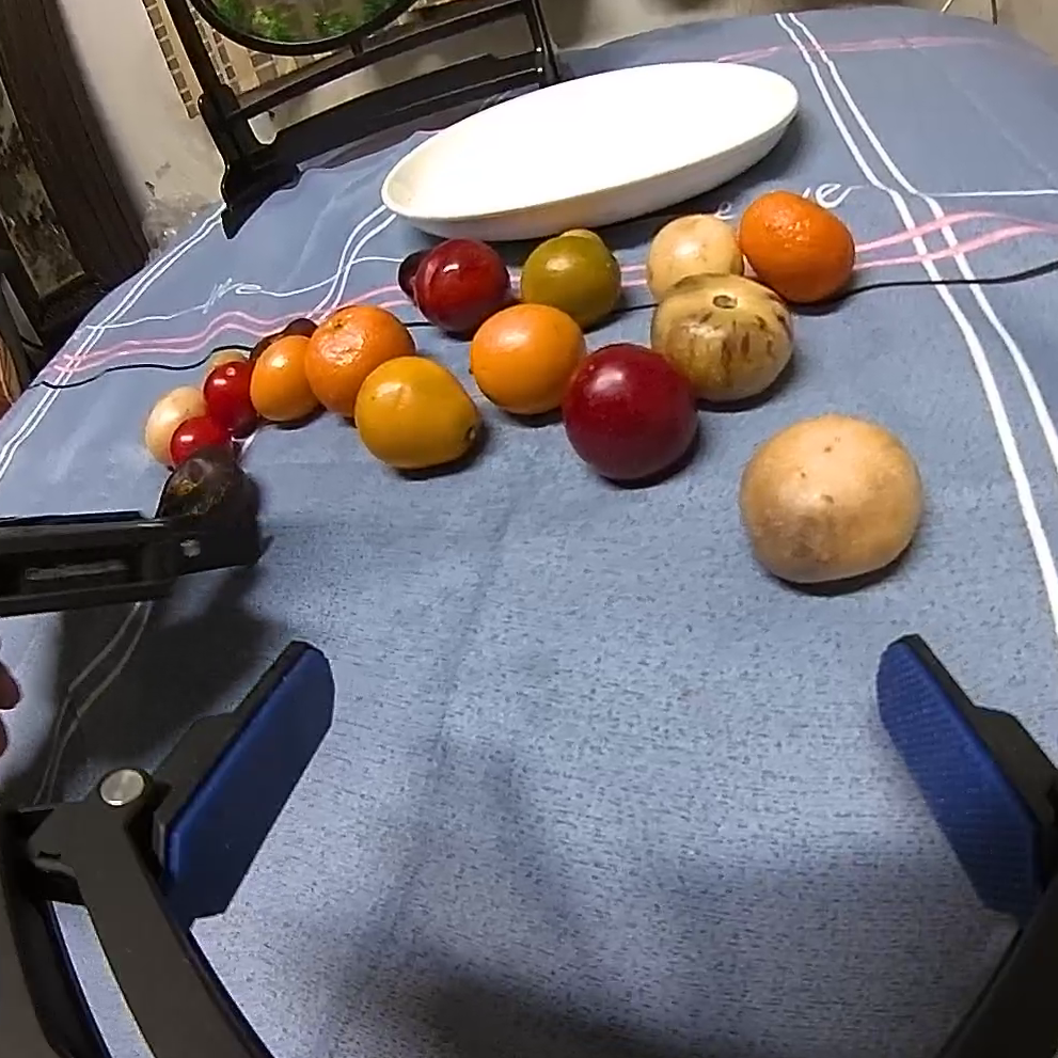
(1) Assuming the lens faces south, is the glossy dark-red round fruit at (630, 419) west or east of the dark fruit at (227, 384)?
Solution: west
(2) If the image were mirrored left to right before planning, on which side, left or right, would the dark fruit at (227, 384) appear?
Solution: right
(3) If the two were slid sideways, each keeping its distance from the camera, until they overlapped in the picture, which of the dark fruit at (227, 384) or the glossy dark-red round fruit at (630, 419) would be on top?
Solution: the glossy dark-red round fruit
